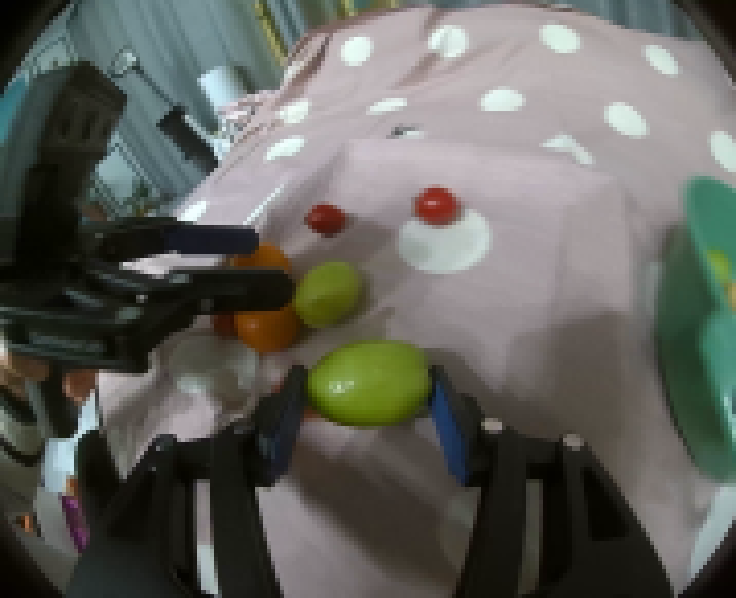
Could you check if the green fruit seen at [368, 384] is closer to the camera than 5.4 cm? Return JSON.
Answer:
{"answer": false}
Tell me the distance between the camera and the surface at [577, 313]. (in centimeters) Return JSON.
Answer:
{"answer_cm": 11.4}
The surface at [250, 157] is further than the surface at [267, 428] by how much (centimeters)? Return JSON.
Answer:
{"answer_cm": 34.6}
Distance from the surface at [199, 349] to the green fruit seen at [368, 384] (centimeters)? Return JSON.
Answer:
{"answer_cm": 14.5}
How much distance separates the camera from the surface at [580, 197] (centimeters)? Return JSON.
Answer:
{"answer_cm": 15.9}
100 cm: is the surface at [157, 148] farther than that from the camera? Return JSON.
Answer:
{"answer": true}
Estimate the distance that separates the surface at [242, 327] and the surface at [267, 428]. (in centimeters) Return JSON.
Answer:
{"answer_cm": 10.2}
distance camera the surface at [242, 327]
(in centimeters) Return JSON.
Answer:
{"answer_cm": 16.3}
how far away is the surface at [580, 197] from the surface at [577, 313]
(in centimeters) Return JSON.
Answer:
{"answer_cm": 11.1}
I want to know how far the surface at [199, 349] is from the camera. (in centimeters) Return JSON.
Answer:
{"answer_cm": 17.4}
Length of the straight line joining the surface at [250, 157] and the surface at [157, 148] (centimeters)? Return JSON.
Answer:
{"answer_cm": 183.0}
